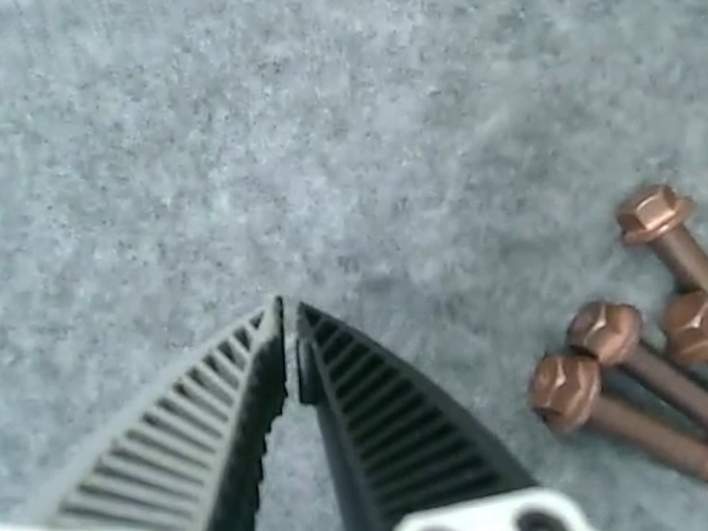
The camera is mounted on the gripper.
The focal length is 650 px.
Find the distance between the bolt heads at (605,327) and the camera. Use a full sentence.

The bolt heads at (605,327) sits 6 inches from the camera.

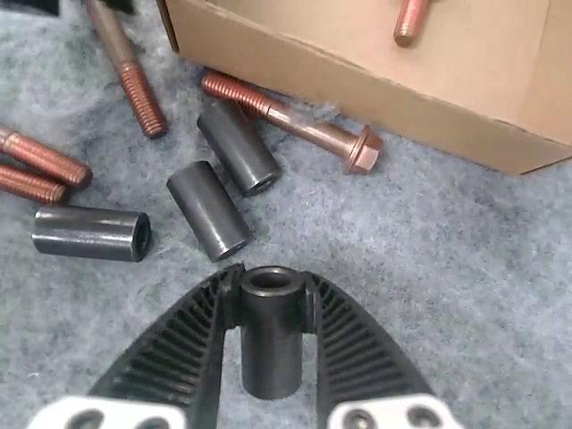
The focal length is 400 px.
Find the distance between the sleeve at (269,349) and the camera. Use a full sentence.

The sleeve at (269,349) sits 5 inches from the camera.

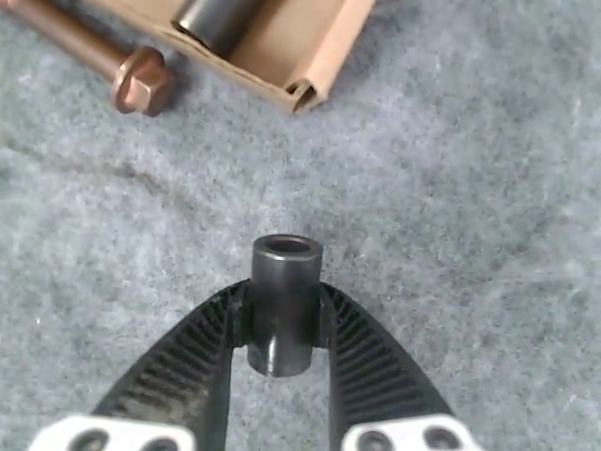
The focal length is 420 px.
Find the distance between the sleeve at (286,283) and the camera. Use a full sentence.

The sleeve at (286,283) sits 4 inches from the camera.

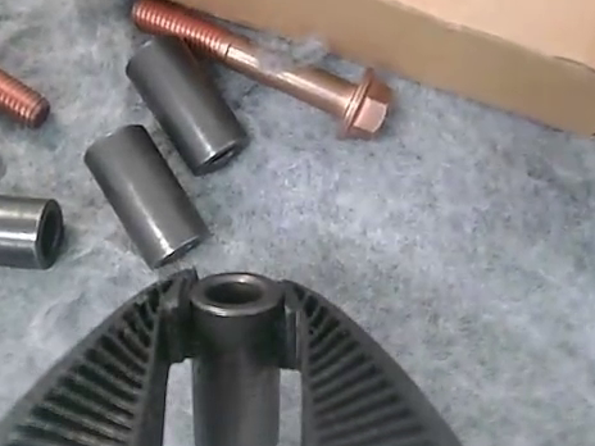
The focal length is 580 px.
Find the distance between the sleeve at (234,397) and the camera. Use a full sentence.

The sleeve at (234,397) sits 5 inches from the camera.

